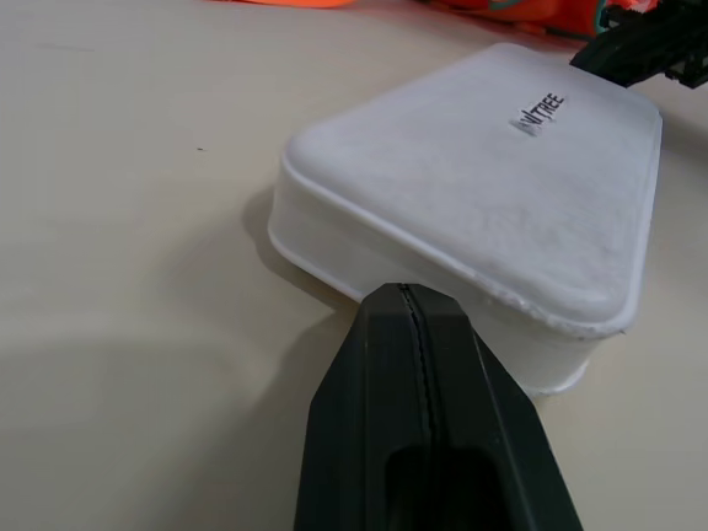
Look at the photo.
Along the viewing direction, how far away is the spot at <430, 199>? Along the camera's viewing axis, the spot at <430, 199> is 4.0 inches out.
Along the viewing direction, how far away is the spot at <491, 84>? Along the camera's viewing axis, the spot at <491, 84> is 6.6 inches out.
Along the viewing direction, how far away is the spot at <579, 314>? Along the camera's viewing axis, the spot at <579, 314> is 3.4 inches out.
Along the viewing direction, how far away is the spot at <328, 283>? Along the camera's viewing axis, the spot at <328, 283> is 4.4 inches out.
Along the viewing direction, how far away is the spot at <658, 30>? Along the camera's viewing axis, the spot at <658, 30> is 9.4 inches out.
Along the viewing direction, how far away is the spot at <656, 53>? Along the camera's viewing axis, the spot at <656, 53> is 9.5 inches out.
